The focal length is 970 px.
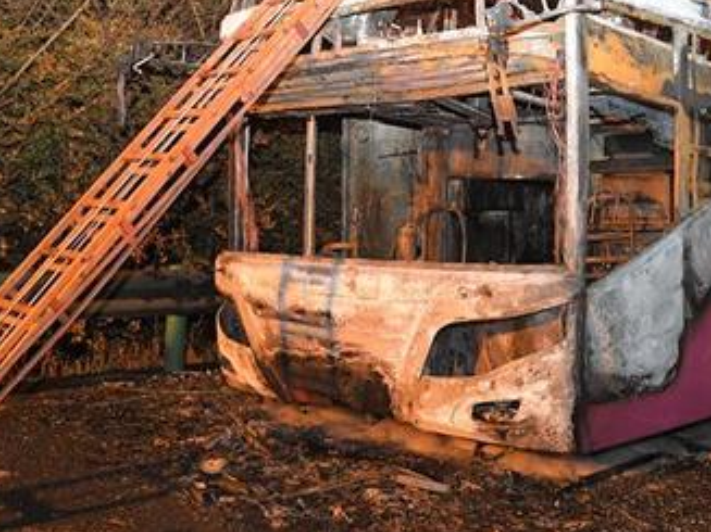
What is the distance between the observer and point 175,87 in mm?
8858

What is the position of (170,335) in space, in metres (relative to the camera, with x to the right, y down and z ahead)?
(-1.54, 0.57, 8.18)

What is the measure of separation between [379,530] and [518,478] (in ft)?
3.54

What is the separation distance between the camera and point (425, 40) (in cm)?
541

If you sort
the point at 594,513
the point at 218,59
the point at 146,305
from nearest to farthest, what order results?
the point at 594,513 < the point at 218,59 < the point at 146,305

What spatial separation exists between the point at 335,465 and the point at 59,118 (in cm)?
420

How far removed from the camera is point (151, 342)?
9126 mm

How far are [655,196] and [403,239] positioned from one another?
79.5 inches

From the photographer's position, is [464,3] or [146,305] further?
[146,305]

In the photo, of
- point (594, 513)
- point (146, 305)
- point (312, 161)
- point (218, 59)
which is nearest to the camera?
point (594, 513)

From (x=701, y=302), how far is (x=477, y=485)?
1741 mm

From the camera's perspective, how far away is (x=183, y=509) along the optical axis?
4793mm

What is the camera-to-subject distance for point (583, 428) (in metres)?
4.96

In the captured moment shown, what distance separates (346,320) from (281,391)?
90 cm

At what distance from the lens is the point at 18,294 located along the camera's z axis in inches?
189

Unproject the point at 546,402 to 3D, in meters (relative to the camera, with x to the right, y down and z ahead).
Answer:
(0.98, 0.70, 4.94)

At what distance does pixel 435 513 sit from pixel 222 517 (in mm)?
1015

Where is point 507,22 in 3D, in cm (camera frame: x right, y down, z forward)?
(78, -125, 487)

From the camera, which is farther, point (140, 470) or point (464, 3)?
point (464, 3)

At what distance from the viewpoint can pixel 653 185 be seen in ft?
24.5

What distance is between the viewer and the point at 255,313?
6338 millimetres

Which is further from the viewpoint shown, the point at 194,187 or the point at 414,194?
the point at 194,187

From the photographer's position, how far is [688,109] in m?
5.56
